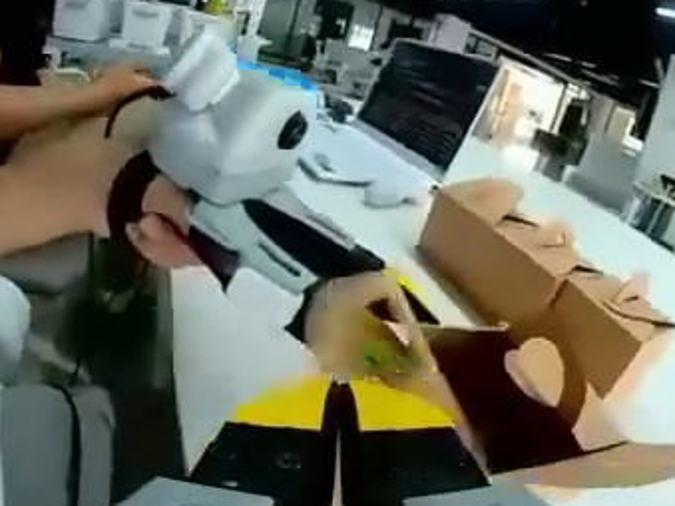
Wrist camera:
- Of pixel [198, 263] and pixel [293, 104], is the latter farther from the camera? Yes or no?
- no
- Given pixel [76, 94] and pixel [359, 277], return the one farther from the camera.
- pixel [76, 94]
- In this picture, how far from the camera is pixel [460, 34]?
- 196.8 inches
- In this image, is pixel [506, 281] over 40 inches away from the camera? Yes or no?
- no
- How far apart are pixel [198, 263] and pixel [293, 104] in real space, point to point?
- 4.6 inches
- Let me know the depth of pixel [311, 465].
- 3.1 inches
